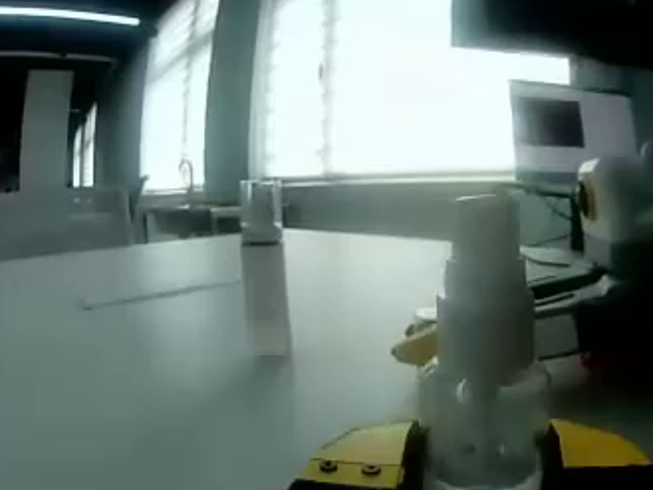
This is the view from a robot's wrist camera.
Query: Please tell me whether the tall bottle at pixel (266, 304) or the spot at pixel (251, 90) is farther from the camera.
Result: spot at pixel (251, 90)
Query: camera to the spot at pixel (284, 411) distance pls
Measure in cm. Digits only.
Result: 21.8
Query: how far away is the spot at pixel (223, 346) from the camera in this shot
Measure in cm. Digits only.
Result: 32.6
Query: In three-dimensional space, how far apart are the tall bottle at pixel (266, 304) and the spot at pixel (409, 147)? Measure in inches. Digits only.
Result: 54.3
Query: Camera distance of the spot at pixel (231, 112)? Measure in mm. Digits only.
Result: 2555
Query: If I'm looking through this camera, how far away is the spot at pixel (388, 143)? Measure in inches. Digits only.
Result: 64.4
